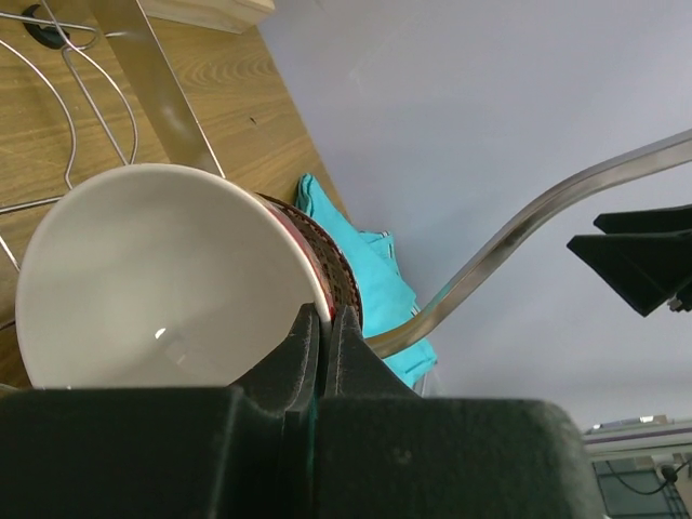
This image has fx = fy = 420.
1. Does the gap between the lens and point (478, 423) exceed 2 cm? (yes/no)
yes
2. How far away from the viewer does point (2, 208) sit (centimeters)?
20.5 cm
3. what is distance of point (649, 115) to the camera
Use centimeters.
50.6 cm
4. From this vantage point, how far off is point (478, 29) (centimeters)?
50.9 cm
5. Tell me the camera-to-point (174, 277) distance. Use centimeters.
16.3 cm
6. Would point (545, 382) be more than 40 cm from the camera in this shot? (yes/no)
yes
